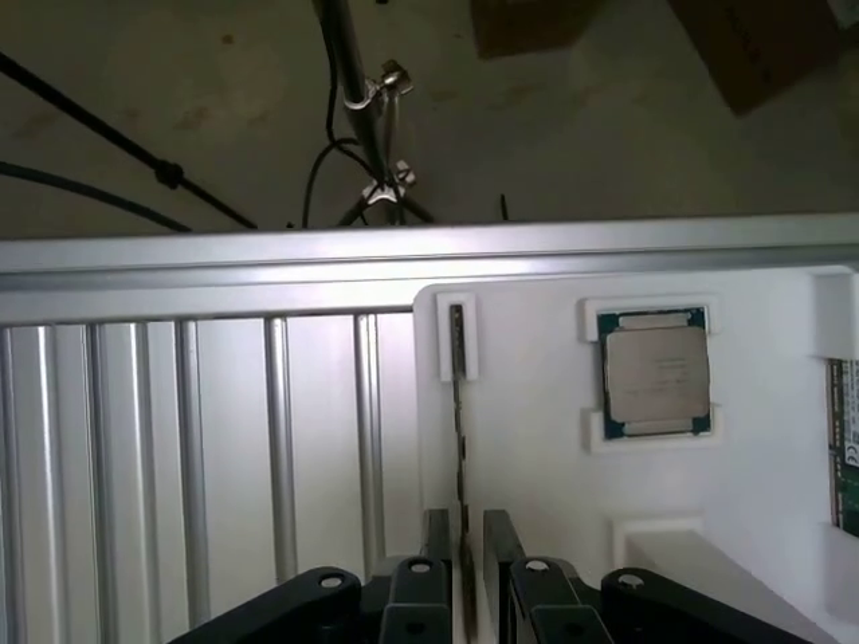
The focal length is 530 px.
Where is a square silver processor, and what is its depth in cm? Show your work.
Position in the image: (658, 368)
Edge pixels: (655, 329), (661, 432)
Span in the image = √((661 − 655)² + (432 − 329)²) = 103 px
Actual span ≈ 4.3 cm
Distance = focal length × actual span / span in the image = 530 × 4.3 / 103 = 22.1 cm
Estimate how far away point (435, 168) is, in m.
1.07
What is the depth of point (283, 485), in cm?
23.2
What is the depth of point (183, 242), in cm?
22.9
